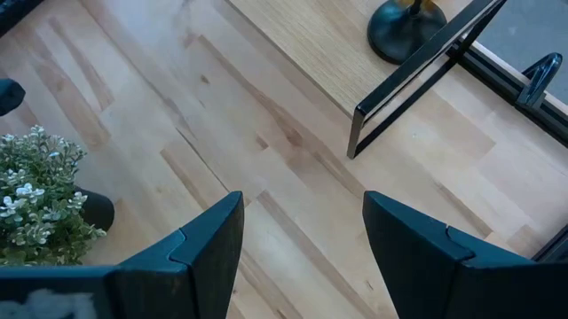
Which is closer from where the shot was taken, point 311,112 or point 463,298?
point 463,298

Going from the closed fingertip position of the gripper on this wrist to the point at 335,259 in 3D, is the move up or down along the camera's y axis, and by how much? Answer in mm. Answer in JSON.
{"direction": "down", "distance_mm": 110}

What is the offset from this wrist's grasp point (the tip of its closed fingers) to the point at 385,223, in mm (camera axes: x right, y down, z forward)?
(21, 1, -21)

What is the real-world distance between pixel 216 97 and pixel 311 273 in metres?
0.293

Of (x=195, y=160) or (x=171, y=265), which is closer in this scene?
(x=171, y=265)

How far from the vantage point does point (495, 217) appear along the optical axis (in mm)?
351

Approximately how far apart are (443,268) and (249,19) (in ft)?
0.978

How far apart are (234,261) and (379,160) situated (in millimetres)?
334

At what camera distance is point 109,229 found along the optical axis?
433mm

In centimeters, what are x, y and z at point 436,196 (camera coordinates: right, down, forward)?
(19.7, 4.7, 36.8)

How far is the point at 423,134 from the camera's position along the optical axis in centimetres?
38.9

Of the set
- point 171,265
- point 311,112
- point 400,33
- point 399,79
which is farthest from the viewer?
point 311,112

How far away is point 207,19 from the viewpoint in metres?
0.486

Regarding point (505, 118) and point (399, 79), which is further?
point (505, 118)

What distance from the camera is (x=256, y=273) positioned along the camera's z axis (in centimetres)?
38.4

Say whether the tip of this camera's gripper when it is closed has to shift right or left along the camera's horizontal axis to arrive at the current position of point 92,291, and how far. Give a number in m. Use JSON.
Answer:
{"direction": "left", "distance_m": 0.033}

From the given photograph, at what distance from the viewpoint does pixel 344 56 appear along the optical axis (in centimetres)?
27.2

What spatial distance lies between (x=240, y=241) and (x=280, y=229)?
30.3 centimetres

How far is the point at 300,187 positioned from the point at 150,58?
0.339m

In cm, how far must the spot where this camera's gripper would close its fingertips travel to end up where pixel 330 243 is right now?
28.8

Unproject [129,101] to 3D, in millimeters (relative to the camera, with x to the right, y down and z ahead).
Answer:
(-255, -96, 477)

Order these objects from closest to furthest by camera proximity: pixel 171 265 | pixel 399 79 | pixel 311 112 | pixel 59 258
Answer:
pixel 171 265 < pixel 399 79 < pixel 59 258 < pixel 311 112

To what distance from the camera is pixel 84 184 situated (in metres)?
0.456

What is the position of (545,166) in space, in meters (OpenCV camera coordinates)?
(0.326, 0.009, 0.355)

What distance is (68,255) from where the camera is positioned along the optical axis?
0.311m

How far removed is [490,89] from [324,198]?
0.882 feet

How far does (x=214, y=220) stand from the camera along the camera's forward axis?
79mm
